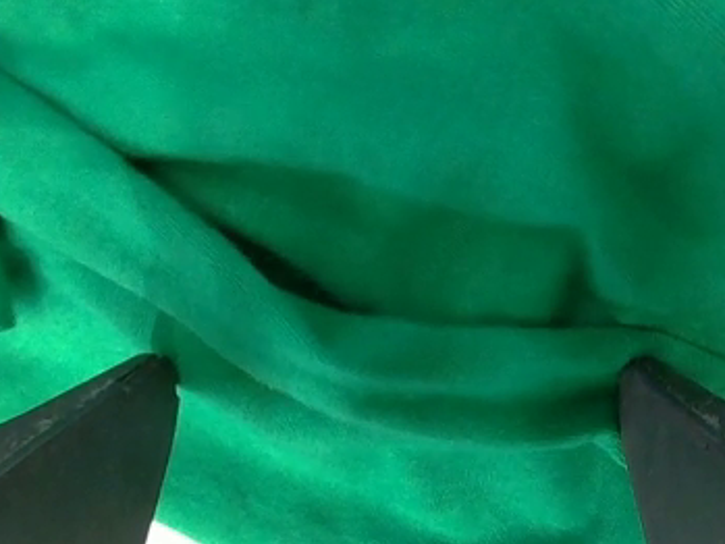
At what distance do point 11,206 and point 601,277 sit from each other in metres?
0.103

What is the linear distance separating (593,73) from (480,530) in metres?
0.085

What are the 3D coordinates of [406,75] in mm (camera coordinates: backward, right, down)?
(-132, 7, -32)

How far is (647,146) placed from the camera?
0.127m

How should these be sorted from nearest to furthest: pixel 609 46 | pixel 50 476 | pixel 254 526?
pixel 50 476 < pixel 609 46 < pixel 254 526

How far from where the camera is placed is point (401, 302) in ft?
0.471

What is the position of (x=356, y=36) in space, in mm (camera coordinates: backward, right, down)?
(-132, -1, -38)

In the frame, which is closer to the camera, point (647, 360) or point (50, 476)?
point (50, 476)

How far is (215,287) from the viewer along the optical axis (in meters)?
0.143

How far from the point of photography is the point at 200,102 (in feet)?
0.457

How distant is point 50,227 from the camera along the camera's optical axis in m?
0.145

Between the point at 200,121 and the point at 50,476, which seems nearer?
the point at 50,476

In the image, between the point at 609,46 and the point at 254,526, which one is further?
the point at 254,526

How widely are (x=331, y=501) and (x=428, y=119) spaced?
0.075 m

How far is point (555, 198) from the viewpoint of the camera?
13.2cm

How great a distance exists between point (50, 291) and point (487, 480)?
0.089 metres

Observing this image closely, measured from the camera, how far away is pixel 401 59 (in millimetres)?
131

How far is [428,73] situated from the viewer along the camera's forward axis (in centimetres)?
13.1

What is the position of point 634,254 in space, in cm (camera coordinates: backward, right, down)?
(-13.3, 4.5, -0.3)

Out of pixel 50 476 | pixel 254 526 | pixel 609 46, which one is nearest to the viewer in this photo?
pixel 50 476

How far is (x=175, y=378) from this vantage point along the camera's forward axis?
0.496 feet

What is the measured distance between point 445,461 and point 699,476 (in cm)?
5.6
